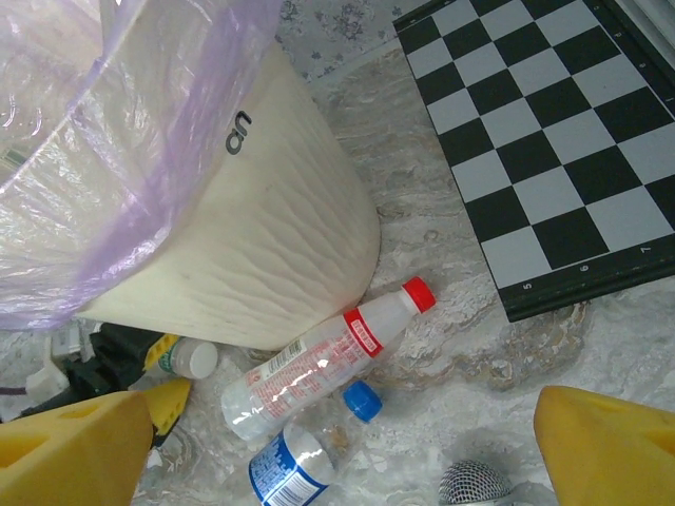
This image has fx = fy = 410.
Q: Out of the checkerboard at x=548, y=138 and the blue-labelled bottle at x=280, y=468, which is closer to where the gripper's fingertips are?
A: The blue-labelled bottle
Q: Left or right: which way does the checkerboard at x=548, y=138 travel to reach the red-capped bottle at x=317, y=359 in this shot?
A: Left
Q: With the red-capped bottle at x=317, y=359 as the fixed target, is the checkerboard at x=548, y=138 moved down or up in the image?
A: Down
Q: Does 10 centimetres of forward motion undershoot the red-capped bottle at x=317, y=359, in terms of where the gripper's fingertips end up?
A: Yes
